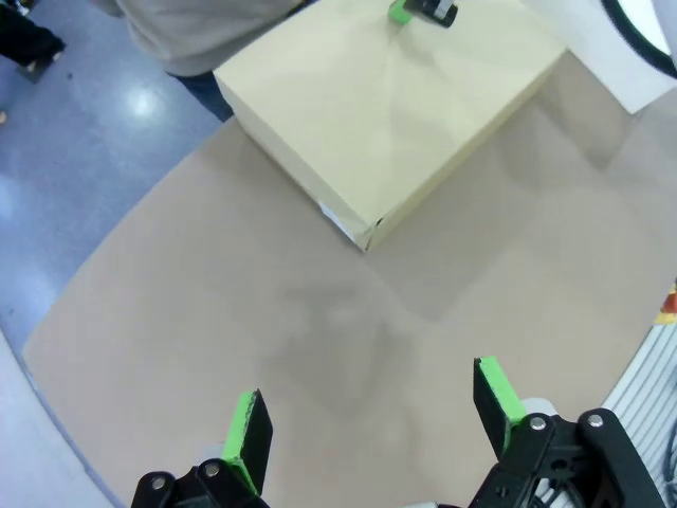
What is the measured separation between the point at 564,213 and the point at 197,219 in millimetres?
459

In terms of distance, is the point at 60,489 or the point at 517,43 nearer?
the point at 517,43

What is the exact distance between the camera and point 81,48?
4.508 feet

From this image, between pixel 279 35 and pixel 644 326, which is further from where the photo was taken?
pixel 644 326

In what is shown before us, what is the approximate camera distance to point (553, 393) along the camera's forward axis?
1.342 ft

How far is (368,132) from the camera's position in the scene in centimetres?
31.8

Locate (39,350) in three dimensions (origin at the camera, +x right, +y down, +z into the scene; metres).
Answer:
(-0.417, 0.104, 0.395)

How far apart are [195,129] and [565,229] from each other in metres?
1.346

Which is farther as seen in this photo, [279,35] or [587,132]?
[587,132]

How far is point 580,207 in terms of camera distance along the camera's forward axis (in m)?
0.440

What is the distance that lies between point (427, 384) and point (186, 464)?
298mm

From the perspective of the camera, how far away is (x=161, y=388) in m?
0.398

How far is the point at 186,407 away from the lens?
396 millimetres

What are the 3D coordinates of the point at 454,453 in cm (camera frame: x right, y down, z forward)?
(12.5, 20.7, 39.8)

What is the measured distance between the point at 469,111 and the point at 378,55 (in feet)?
0.338

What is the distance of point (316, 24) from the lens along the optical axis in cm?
32.9

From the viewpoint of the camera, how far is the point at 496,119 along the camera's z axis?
0.348 metres

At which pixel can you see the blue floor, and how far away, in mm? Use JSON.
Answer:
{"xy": [128, 101], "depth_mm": 1342}
